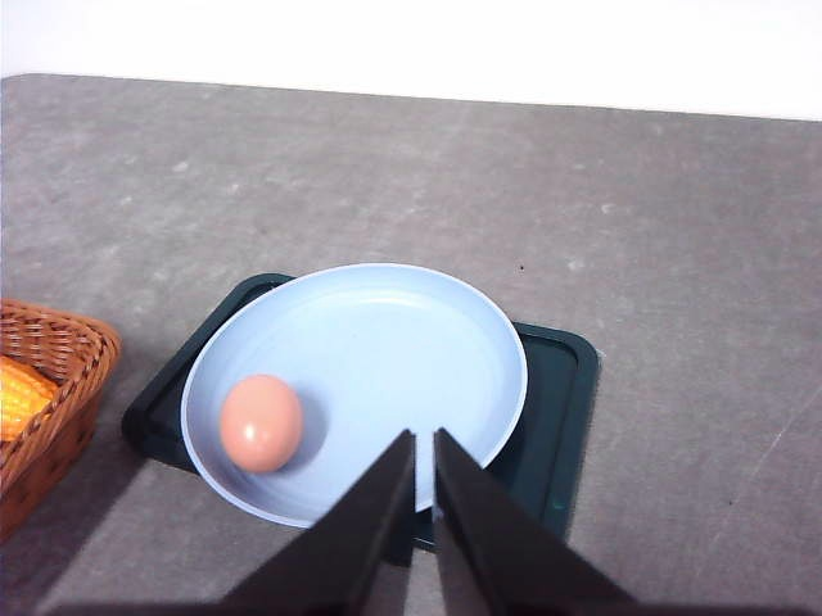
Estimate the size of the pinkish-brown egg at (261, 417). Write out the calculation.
Actual span ≈ 5.2 cm
Edges: (261, 375), (261, 471)
Span in pixels = 471 − 375 = 96 px
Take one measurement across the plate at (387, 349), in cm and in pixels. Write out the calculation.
Actual span ≈ 19.5 cm
Edges: (181, 417), (526, 367)
Span in pixels = √((526 − 181)² + (417 − 367)²) = 349 px
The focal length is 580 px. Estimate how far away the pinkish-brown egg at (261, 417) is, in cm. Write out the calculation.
Distance from the camera = focal length × actual span ÷ span in pixels = 580 × 5.2 ÷ 96 = 31.4 cm
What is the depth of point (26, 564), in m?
0.298
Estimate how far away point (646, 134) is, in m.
0.589
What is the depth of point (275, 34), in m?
0.697
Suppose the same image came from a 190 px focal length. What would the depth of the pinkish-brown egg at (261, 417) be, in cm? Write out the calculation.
Distance from the camera = focal length × actual span ÷ span in pixels = 190 × 5.2 ÷ 96 = 10.3 cm
